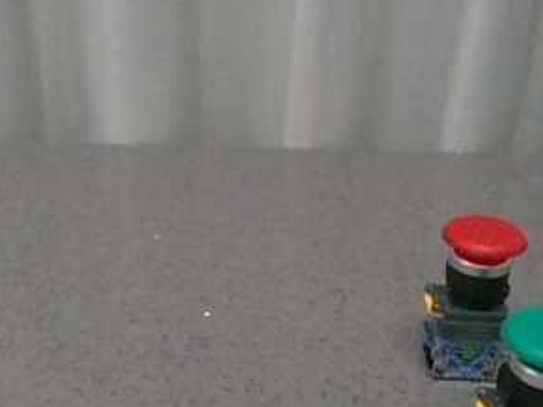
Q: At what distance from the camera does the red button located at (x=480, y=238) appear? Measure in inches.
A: 13.3 inches
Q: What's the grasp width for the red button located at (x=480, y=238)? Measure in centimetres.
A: 3.5 centimetres
